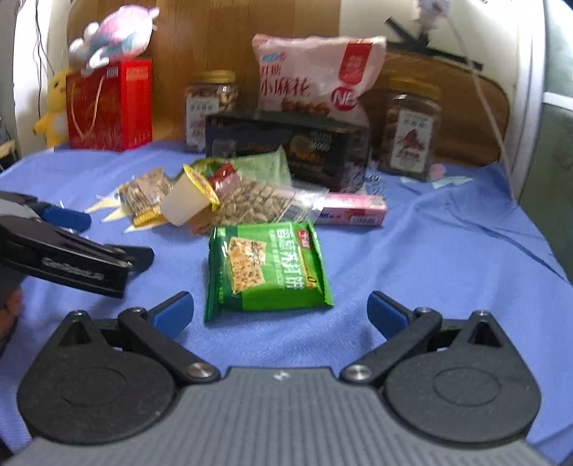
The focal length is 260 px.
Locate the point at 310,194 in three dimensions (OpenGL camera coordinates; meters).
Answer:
(0.027, 0.030, -0.227)

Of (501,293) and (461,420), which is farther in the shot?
(501,293)

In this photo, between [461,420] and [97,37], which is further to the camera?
[97,37]

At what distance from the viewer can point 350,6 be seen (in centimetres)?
35.9

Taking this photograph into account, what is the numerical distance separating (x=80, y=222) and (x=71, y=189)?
14.5 cm

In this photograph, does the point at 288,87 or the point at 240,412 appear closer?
the point at 240,412

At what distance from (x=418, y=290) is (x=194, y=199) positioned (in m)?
0.195

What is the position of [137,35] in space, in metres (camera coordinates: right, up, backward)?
(-0.284, 0.386, -0.368)

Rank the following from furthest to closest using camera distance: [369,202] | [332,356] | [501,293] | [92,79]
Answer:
[92,79] → [369,202] → [501,293] → [332,356]

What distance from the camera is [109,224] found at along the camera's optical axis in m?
0.226

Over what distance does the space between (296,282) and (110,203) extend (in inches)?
9.44

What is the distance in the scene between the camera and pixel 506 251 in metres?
0.214

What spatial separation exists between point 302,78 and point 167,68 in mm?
320

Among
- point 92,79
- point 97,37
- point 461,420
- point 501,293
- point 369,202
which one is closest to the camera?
point 461,420

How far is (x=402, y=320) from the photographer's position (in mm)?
88

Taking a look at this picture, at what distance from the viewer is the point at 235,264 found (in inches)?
6.33

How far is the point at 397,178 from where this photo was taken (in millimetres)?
370

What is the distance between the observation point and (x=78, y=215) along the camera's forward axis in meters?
0.192

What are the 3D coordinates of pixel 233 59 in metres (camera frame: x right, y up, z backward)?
(-0.092, 0.340, -0.450)

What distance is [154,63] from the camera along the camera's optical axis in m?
0.470

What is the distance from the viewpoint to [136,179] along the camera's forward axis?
0.272 metres

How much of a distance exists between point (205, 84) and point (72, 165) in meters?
0.291

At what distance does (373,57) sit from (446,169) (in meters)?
0.248
